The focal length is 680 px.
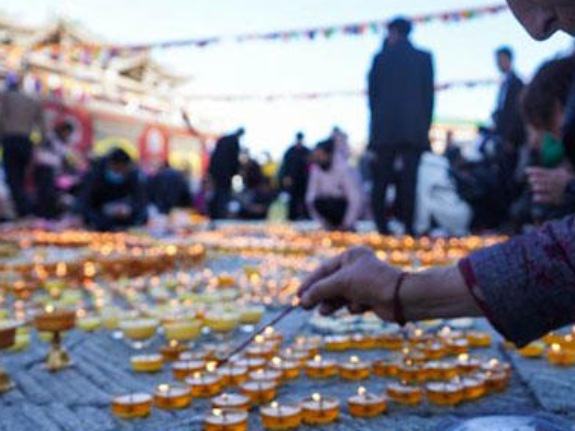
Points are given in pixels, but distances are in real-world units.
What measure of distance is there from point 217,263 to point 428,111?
2823 mm

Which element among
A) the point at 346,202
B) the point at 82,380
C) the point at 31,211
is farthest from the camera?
the point at 31,211

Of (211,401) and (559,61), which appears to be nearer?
(211,401)

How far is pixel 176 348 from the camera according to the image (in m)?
2.58

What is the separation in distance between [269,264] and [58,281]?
6.02 ft

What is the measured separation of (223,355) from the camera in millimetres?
2417

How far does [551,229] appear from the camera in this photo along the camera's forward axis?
1515mm

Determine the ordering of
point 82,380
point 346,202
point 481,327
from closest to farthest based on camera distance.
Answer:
point 82,380 → point 481,327 → point 346,202

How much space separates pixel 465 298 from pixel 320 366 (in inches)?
31.6

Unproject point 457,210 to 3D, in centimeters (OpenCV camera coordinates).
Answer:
(223, -7, 866)

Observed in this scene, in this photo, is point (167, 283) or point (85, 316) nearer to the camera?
point (85, 316)

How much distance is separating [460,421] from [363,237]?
19.0 feet

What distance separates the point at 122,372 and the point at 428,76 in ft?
18.0

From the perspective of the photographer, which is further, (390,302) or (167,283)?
(167,283)

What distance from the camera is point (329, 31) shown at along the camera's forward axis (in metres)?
14.7

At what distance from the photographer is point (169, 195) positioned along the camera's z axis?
54.8 ft

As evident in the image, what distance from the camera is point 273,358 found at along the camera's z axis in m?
2.31

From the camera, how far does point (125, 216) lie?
9691 mm

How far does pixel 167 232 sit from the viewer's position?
9.68 meters

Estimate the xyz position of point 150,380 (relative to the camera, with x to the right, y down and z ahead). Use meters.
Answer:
(-0.45, 0.55, 2.38)

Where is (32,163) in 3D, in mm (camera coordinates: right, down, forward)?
(-4200, -897, 11827)

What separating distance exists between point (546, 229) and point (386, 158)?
6083 mm

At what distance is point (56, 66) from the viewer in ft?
102
